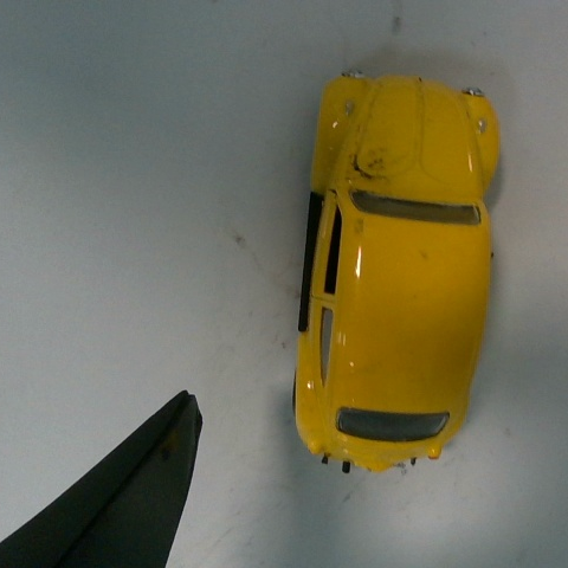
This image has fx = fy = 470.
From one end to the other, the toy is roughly 9.4 centimeters.
